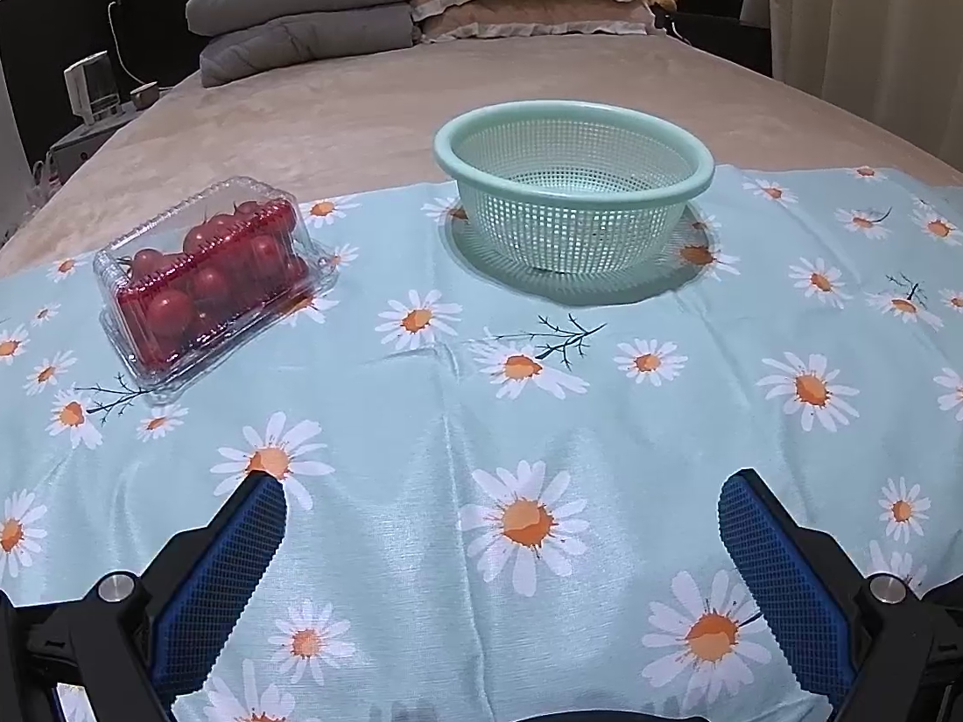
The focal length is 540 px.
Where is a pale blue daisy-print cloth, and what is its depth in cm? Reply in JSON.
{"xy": [502, 470], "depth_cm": 24.7}
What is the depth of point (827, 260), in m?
0.385
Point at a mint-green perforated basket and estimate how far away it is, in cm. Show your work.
Location: (546, 209)
Endpoints: (450, 175), (690, 199)
Span in pixels = sqrt((690 - 450)^2 + (199 - 175)^2) = 241 px
True span: about 15.5 cm
Distance = focal length * true span / span in pixels = 540 * 15.5 / 241 = 34.7 cm
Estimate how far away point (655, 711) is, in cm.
16.2
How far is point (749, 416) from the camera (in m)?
0.266
